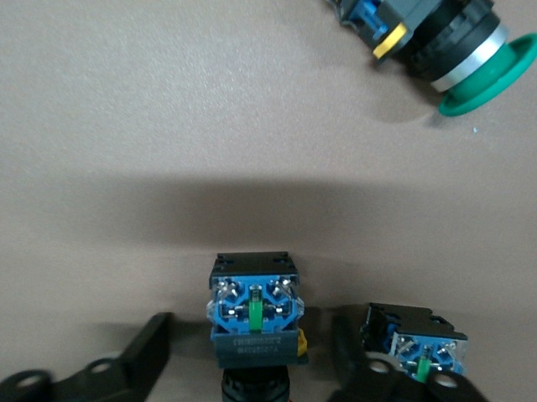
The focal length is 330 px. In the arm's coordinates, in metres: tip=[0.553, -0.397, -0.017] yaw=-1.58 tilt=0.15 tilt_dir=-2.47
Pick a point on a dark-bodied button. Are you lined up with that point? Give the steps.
Dark-bodied button: at (252, 314)
Going straight down, the gripper lands at: (250, 327)
Error right in the picture ~ 0.000 m
Error up in the picture ~ 0.029 m
Picture right, in the arm's axes = (cos(yaw), sin(yaw)) = (cos(-1.58), sin(-1.58)) = (-0.009, -1.000)
Picture up, in the arm's axes = (-sin(yaw), cos(yaw)) = (1.000, -0.009)
Move = error right * picture right + error up * picture up = 0.000 * (-0.009, -1.000) + 0.029 * (1.000, -0.009) = (0.029, 0.000) m
Target = tip + move = (0.553, -0.397) + (0.029, 0.000) = (0.582, -0.397) m
Distance to move = sqrt(0.029**2 + 0.000**2) = 0.029 m
Lined up (within 0.02 m)? 0.029 >= 0.02, so no
